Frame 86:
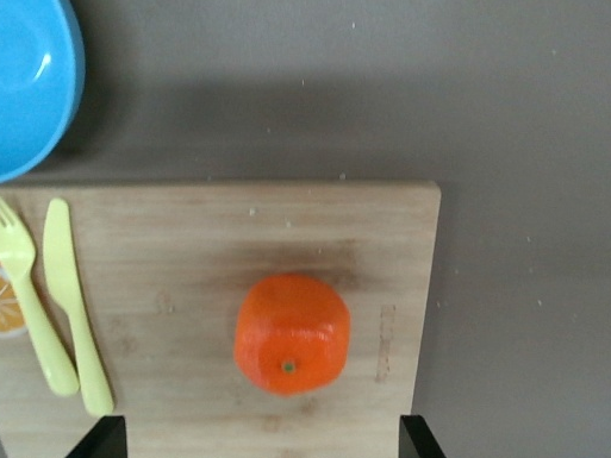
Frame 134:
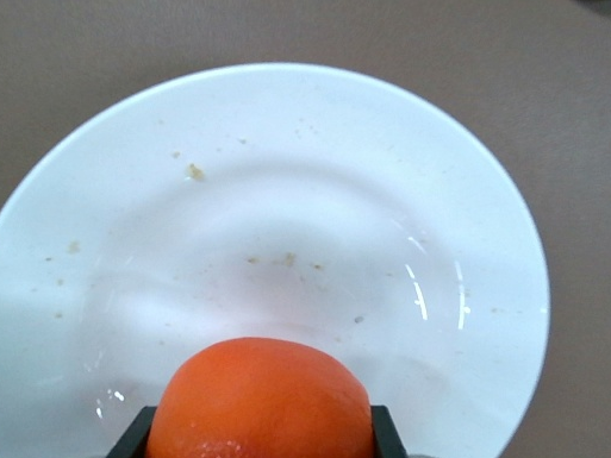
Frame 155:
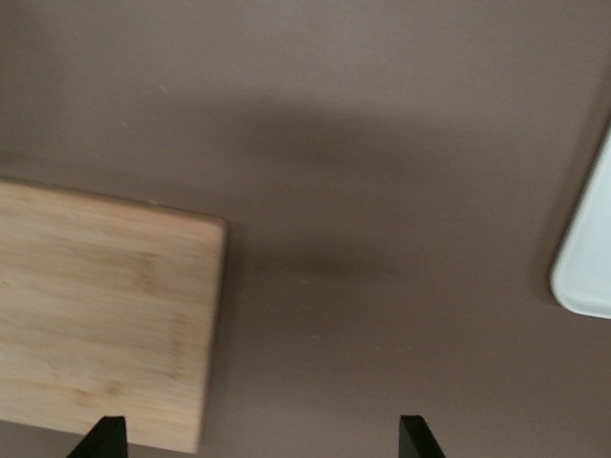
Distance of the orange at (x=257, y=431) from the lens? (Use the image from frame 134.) The camera is separated from the orange at (x=257, y=431) by 11.4 centimetres.
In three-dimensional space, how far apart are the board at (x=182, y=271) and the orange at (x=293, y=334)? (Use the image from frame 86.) The orange at (x=293, y=334) lies at a distance from the board at (x=182, y=271) of about 9.1 centimetres.
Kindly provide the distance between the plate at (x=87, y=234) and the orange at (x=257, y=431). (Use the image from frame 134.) distance from the plate at (x=87, y=234) to the orange at (x=257, y=431) is roughly 9.6 centimetres
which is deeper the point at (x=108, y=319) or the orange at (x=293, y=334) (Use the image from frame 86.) When the point at (x=108, y=319) and the orange at (x=293, y=334) are compared by camera distance, the farther is the point at (x=108, y=319).
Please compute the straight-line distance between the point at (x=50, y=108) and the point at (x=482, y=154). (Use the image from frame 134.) The direct distance between the point at (x=50, y=108) and the point at (x=482, y=154) works out to 16.0 centimetres.
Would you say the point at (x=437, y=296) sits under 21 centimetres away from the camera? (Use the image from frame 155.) No.
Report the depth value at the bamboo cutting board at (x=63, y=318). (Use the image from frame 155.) From the lens, the bamboo cutting board at (x=63, y=318) is about 38.1 centimetres away.
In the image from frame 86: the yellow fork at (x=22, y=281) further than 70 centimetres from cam No.
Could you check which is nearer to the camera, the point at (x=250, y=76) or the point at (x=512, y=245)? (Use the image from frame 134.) In the depth comparison of the point at (x=250, y=76) and the point at (x=512, y=245), the closer one is the point at (x=250, y=76).
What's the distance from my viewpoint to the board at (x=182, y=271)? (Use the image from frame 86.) The camera sees the board at (x=182, y=271) at a depth of 30.1 centimetres.
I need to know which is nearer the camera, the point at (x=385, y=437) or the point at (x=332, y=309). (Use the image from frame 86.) In the comparison between the point at (x=385, y=437) and the point at (x=332, y=309), the closer to the camera is the point at (x=332, y=309).
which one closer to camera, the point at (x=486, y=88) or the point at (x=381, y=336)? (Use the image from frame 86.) Between the point at (x=486, y=88) and the point at (x=381, y=336), the one that comes first in depth is the point at (x=486, y=88).
